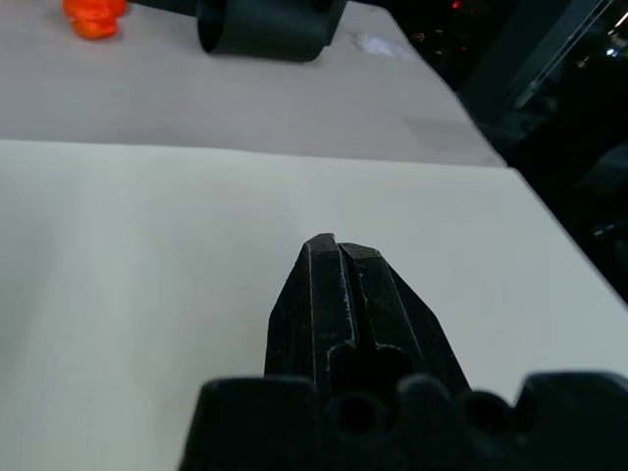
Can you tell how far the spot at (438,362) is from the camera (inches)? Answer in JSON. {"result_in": 2.4}
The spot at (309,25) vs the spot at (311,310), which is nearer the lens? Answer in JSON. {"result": "spot at (311,310)"}
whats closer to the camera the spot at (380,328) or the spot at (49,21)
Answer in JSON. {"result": "spot at (380,328)"}
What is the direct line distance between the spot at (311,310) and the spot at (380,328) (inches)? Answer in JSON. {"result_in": 0.5}
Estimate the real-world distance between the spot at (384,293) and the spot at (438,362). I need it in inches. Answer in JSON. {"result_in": 0.6}
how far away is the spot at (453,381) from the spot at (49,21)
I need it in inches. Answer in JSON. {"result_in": 16.8}
